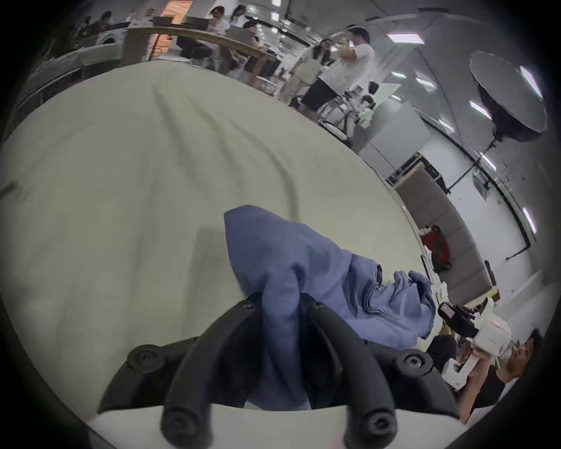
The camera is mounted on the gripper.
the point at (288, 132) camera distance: 45.1 centimetres
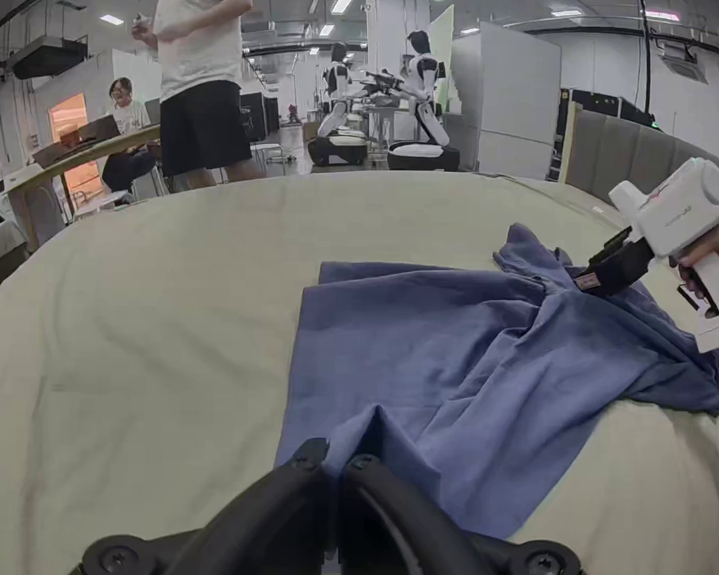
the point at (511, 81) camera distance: 239.0 centimetres
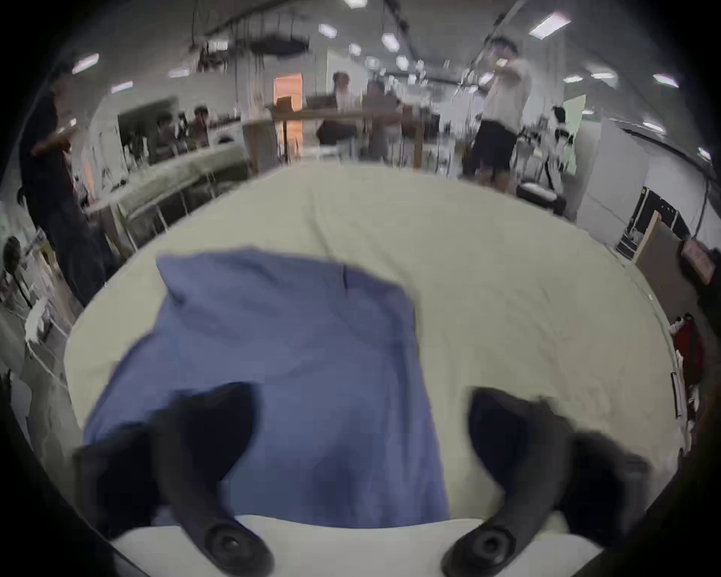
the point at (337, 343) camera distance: 20.4 centimetres
